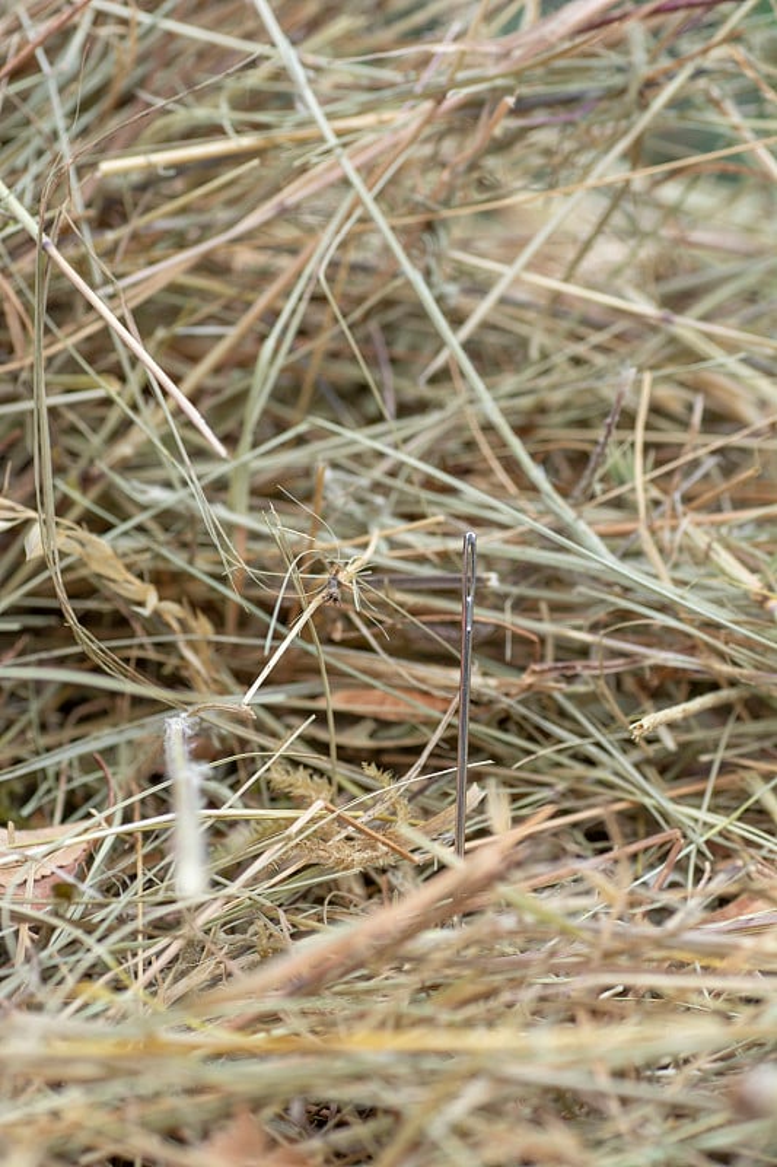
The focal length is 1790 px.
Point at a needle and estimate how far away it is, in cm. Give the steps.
Location: (464, 674)
Endpoints: (458, 855), (470, 531)
Apparent size = √((470 − 458)² + (855 − 531)²) = 324 px
Real size ≈ 4.2 cm
Distance from the camera = focal length × real size / apparent size = 1790 × 4.2 / 324 = 23.2 cm
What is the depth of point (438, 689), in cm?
27.8
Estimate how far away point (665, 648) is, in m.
0.280
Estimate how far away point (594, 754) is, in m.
0.272
